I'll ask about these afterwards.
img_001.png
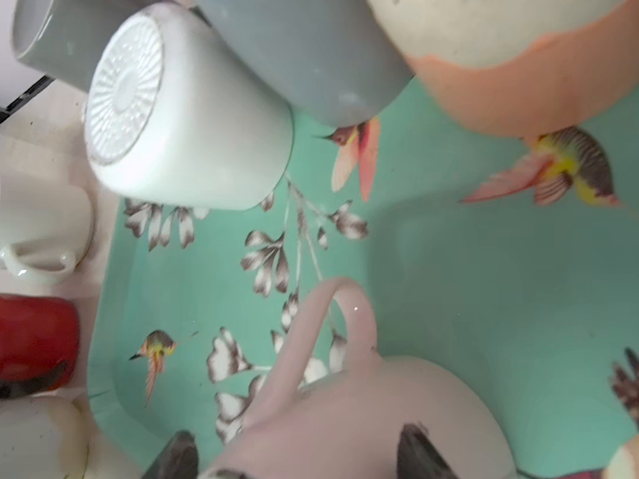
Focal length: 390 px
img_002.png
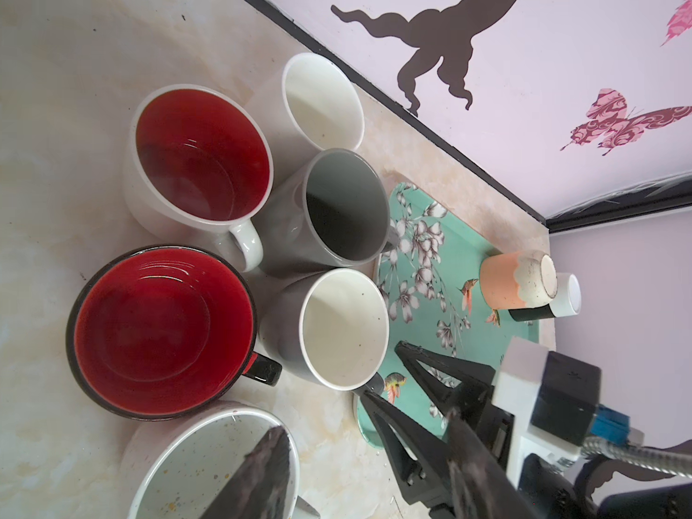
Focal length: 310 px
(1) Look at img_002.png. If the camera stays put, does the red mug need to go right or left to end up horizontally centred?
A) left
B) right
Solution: B
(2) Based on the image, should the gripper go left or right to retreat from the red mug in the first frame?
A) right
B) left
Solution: A
